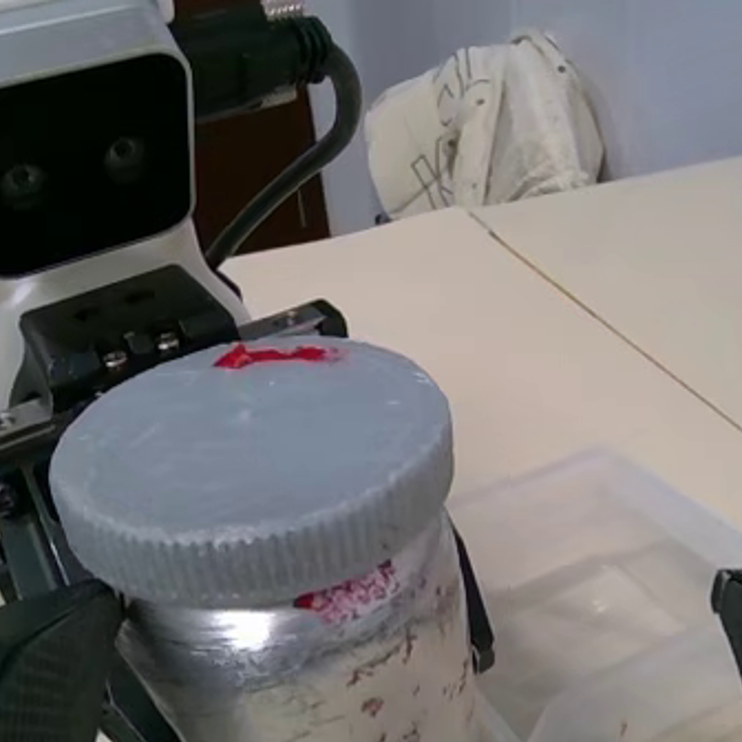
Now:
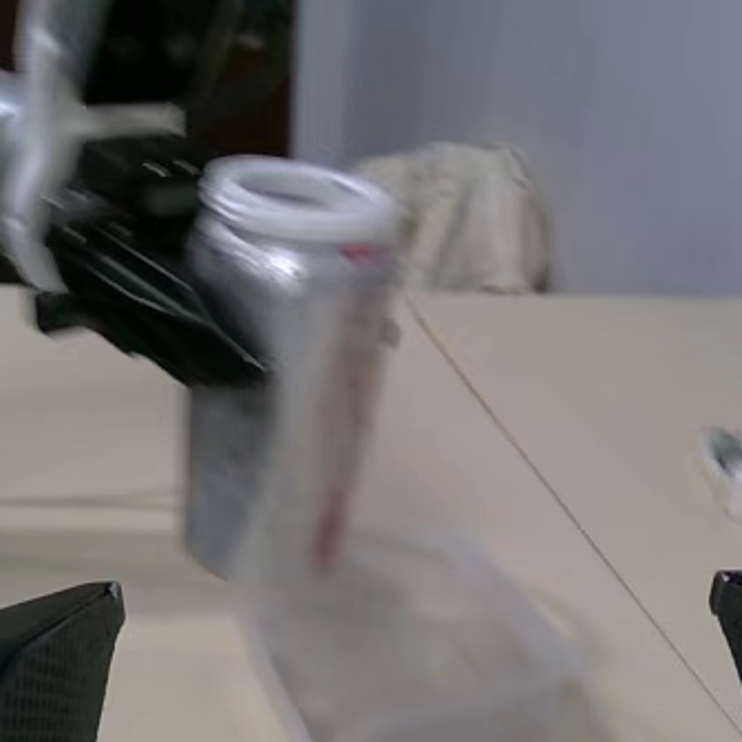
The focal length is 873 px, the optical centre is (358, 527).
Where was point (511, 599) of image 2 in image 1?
[680, 518]
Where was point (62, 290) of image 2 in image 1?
moved
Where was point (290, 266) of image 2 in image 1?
moved
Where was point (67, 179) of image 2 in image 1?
moved
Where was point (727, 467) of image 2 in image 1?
out of view
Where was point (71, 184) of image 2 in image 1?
moved
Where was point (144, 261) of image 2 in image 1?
moved
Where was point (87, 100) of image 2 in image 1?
moved
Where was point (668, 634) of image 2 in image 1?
out of view
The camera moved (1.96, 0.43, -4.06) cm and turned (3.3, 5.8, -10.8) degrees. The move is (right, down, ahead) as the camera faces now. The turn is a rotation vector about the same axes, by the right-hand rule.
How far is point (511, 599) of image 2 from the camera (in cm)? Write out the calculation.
In image 1: (680, 518)
Lens distortion: small
With the camera's turn undone = (680, 518) rotated by (-3.3, -5.8, 10.8) degrees = (576, 618)
Shift in x = 576 - 511 = 65 px
Pixels from centre = 576 - 358 = 218 px
Depth = (focal length * move right - pixels from centre * move ahead) / shift = (873 * 1.96 - 218 * (-4.06)) / 65 = (1711.08 - (-885.08)) / 65 = 2596.16 / 65 = 39.9 cm
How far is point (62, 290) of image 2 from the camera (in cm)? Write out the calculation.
In image 1: it moved, so can't triangulate
Depth ≈ 25.3 cm
